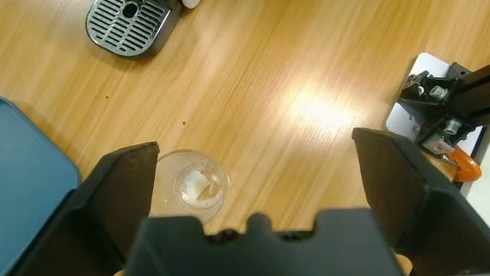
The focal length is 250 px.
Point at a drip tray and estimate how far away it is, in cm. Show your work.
Pixel: (125, 20)
Opposite edges: (93, 5), (156, 37)
Size in the image = sqrt((156 - 93)^2 + (37 - 5)^2) = 71 px
Actual size ≈ 8.2 cm
Depth = focal length * actual size / size in the image = 250 * 8.2 / 71 = 28.9 cm
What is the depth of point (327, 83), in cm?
31.8
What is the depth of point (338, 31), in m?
0.322
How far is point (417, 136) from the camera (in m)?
0.309
